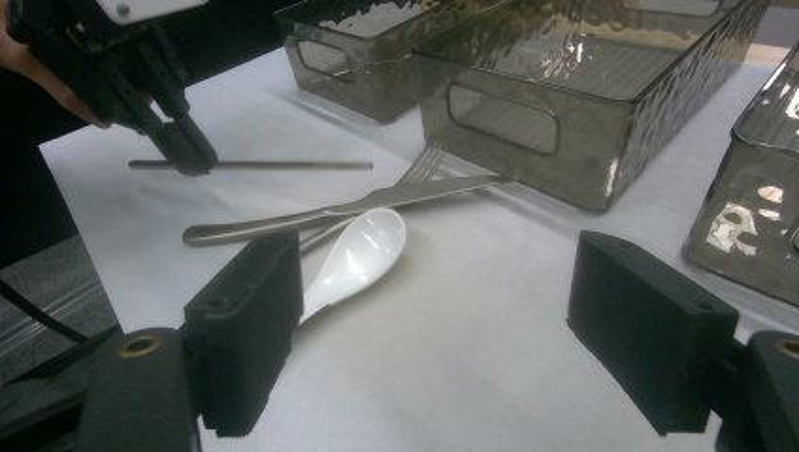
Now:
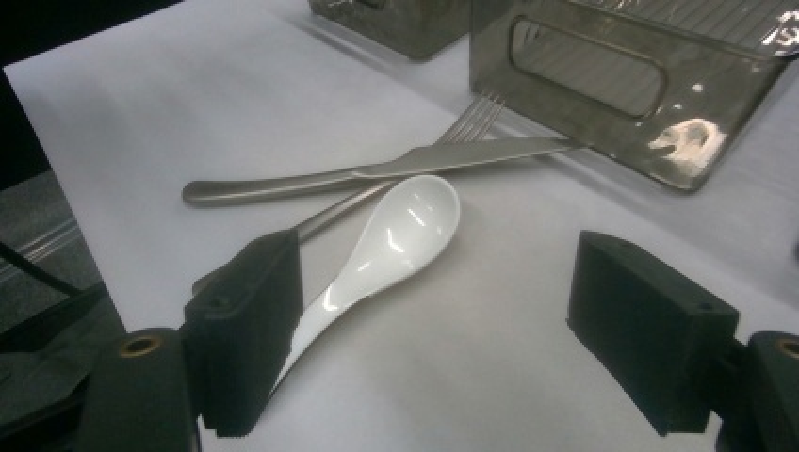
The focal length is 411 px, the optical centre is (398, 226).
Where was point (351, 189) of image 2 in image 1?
[323, 225]
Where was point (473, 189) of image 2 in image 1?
[423, 220]
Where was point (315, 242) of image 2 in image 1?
hidden
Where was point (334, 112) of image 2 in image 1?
[313, 166]
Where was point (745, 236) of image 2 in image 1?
[643, 244]
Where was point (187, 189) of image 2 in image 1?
[187, 232]
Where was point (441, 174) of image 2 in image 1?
[396, 208]
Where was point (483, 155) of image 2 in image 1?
[430, 192]
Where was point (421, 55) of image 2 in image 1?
[386, 118]
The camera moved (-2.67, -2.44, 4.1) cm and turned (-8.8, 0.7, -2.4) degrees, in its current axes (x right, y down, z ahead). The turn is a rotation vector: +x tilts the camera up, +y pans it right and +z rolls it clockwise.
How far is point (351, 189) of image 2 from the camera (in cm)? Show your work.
Same point in image 1: (323, 225)
Lens distortion: small
With the camera's turn undone = (323, 225) rotated by (8.8, -0.7, 2.4) degrees = (318, 158)
Disparity in x = 318 - 351 = -33 px
Pixels from centre = 318 - 398 = -80 px
Depth = (focal length * move right - pixels from centre * move ahead) / disparity = (411 * (-2.67) - (-80) * 4.1) / (-33) = (-1097.37 - (-328)) / (-33) = -769.37 / (-33) = 23.3 cm
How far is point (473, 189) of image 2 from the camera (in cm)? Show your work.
Same point in image 1: (423, 220)
Lens distortion: small
With the camera's turn undone = (423, 220) rotated by (8.8, -0.7, 2.4) degrees = (420, 157)
Disparity in x = 420 - 473 = -53 px
Pixels from centre = 420 - 398 = 22 px
Depth = (focal length * move right - pixels from centre * move ahead) / disparity = (411 * (-2.67) - 22 * 4.1) / (-53) = (-1097.37 - 90.2) / (-53) = -1187.57 / (-53) = 22.4 cm
